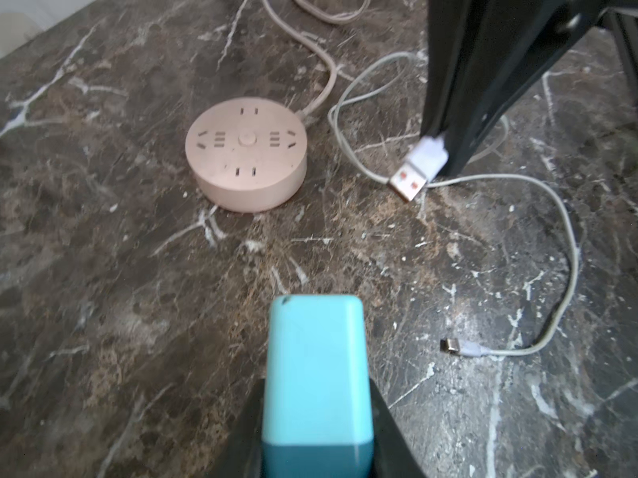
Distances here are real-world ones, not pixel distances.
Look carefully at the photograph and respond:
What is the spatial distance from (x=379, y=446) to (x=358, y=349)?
22mm

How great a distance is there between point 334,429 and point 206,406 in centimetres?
13.6

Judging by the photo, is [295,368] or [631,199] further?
[631,199]

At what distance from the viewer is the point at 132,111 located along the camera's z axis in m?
0.270

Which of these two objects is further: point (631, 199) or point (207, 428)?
point (631, 199)

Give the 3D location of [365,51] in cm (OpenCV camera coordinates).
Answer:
(6.0, -22.6, 34.6)

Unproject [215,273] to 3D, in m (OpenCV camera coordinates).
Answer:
(-0.078, 0.024, 0.200)

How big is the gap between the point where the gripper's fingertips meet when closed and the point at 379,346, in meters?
0.102

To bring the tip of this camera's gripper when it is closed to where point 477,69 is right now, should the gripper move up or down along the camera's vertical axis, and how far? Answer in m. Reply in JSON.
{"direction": "up", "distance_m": 0.107}

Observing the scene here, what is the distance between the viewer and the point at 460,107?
107mm

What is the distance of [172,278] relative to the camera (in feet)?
0.644

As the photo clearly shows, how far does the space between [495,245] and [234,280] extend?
0.215m

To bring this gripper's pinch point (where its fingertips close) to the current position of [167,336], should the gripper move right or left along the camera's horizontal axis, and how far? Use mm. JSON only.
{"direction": "left", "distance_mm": 100}

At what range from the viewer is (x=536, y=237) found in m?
0.237

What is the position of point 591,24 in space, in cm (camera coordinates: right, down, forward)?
(10.8, -8.0, 10.8)

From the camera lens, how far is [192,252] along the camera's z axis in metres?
0.206

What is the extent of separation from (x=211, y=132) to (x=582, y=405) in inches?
12.83

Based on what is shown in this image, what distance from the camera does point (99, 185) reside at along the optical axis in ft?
0.746

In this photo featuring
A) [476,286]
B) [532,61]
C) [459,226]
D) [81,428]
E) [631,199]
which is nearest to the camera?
[532,61]

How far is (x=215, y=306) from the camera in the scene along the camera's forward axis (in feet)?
0.623

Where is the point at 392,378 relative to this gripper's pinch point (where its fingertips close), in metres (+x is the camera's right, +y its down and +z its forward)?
(0.050, 0.036, 0.083)

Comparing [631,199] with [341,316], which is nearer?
[341,316]

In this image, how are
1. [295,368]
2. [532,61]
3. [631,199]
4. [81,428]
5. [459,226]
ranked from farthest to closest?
[631,199], [459,226], [81,428], [532,61], [295,368]

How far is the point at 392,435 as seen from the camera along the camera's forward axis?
0.221 feet

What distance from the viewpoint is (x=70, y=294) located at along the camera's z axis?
186 mm

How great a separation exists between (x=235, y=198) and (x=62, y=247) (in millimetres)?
135

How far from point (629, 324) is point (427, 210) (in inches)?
6.53
